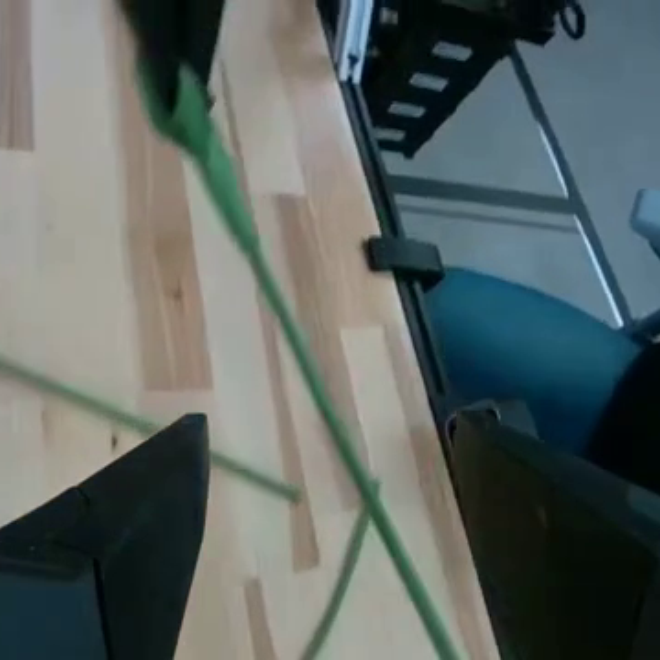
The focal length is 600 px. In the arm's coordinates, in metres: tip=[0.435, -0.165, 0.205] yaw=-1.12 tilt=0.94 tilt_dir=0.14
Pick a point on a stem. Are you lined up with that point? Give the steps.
Stem: at (294, 336)
Where the gripper would land if it went straight down: (136, 584)
Gap right in the picture ≈ 0.076 m
Gap up in the picture ≈ 0.144 m
Picture right, in the arm's axes = (cos(yaw), sin(yaw)) = (cos(-1.12), sin(-1.12)) = (0.436, -0.900)
Picture up, in the arm's axes = (-sin(yaw), cos(yaw)) = (0.900, 0.436)
Move = gap right * picture right + gap up * picture up = 0.076 * (0.436, -0.900) + 0.144 * (0.900, 0.436) = (0.163, -0.006) m
Target = tip + move = (0.435, -0.165) + (0.163, -0.006) = (0.598, -0.171) m
Length of the move = sqrt(0.163^2 + (-0.006)^2) = 0.163 m
Lined up (within 0.02 m)? 0.163 >= 0.02, so no
